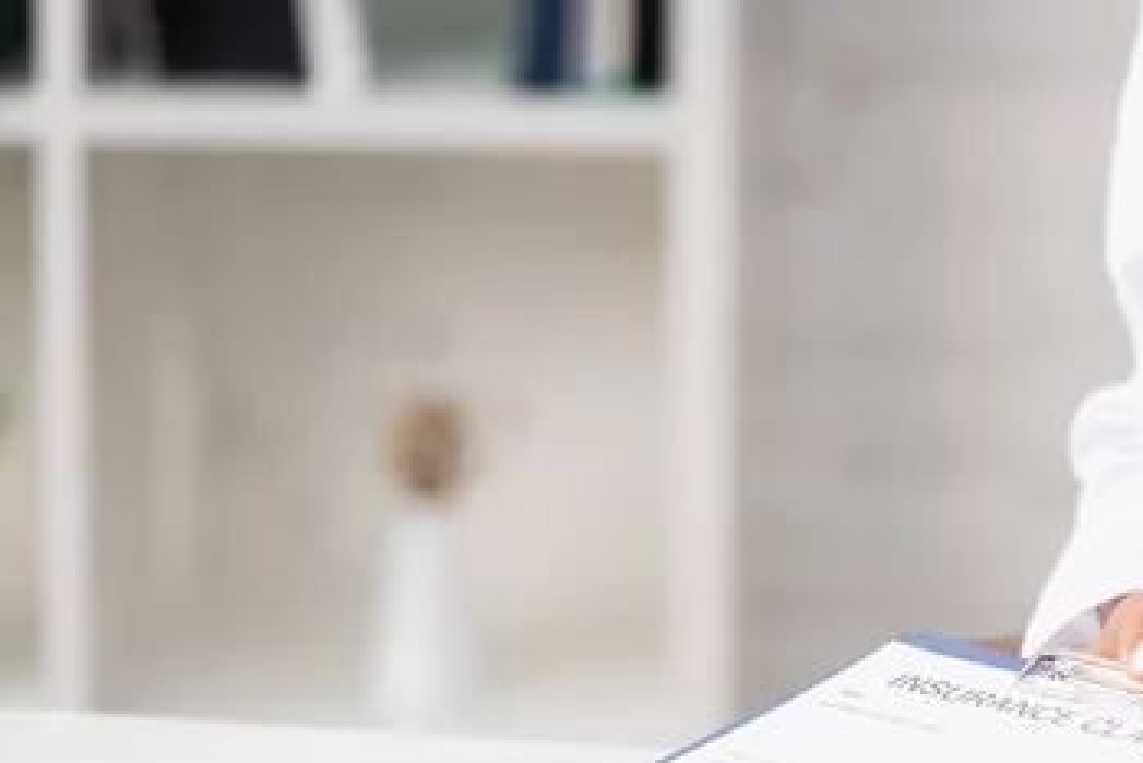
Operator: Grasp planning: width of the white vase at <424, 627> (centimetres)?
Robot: Approximately 6.8 centimetres.
